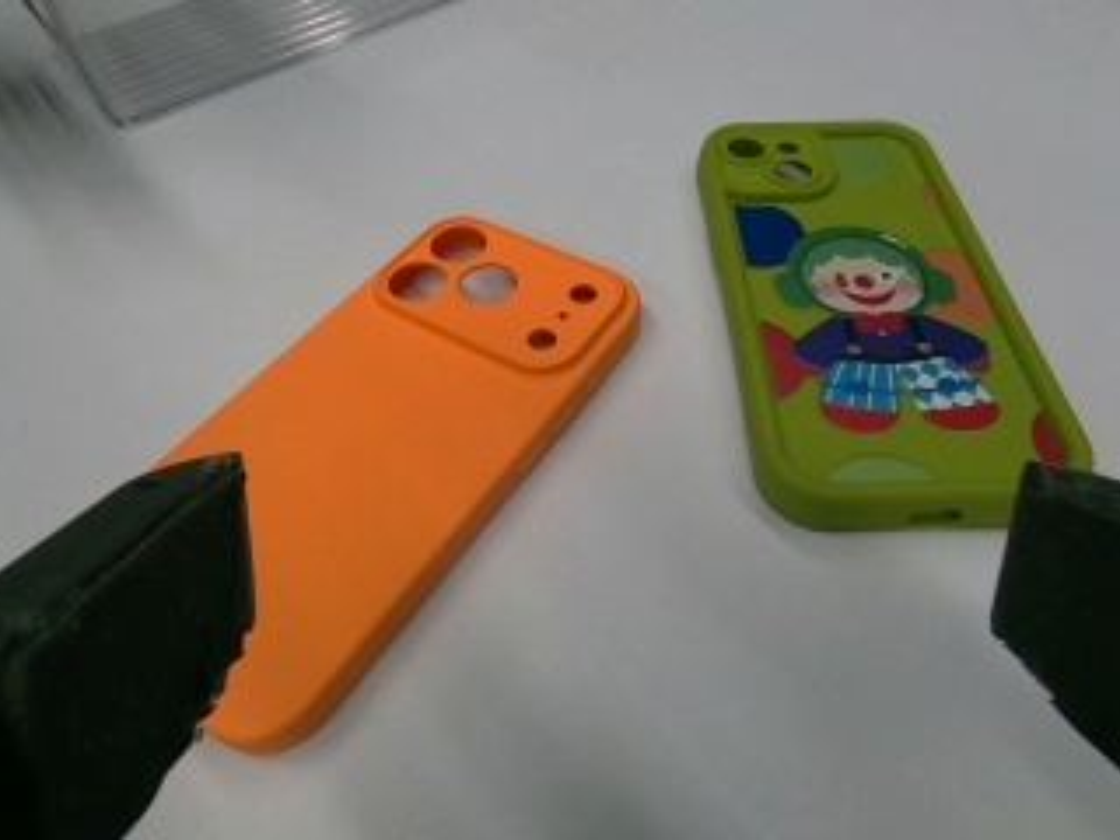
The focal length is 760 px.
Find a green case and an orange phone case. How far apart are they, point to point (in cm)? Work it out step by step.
Green case: at (904, 404), depth ≈ 18.4 cm
Orange phone case: at (404, 411), depth ≈ 19.1 cm
Difference across the image ≈ 12.3 cm
Depth difference = 19.1 - 18.4 = 0.7 cm
Total distance = sqrt(difference across the image^2 + depth difference^2) = sqrt(12.3^2 + 0.7^2) = 12.3 cm
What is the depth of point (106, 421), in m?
0.210
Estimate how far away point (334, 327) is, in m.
0.211
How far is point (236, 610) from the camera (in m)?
0.082
